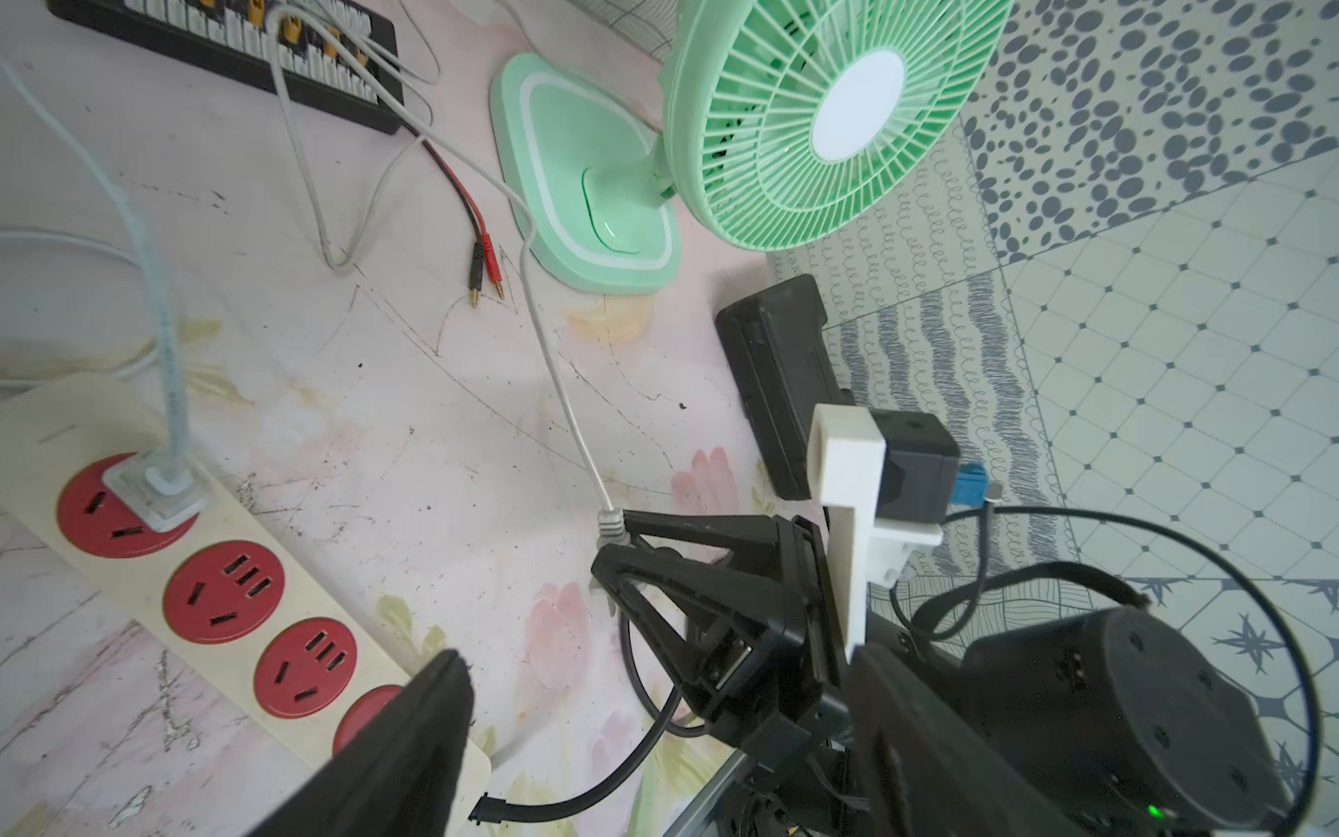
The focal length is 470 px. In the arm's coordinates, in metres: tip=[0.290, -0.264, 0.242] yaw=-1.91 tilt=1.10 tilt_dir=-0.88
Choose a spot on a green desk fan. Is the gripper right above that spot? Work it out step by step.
Green desk fan: pixel (816, 94)
Spot straight below the gripper: (365, 642)
Gap right in the picture ≈ 0.113 m
Gap up in the picture ≈ 0.265 m
Picture right, in the arm's axes = (cos(yaw), sin(yaw)) = (cos(-1.91), sin(-1.91)) = (-0.333, -0.943)
Picture up, in the arm's axes = (-sin(yaw), cos(yaw)) = (0.943, -0.333)
Move = gap right · picture right + gap up · picture up = 0.113 · (-0.333, -0.943) + 0.265 · (0.943, -0.333) = (0.212, -0.195) m
Goal = tip + move = (0.290, -0.264) + (0.212, -0.195) = (0.502, -0.459) m
Length of the move = √(0.212² + (-0.195)²) = 0.288 m
Lined up (within 0.02 m)? 0.288 ≥ 0.02, so no
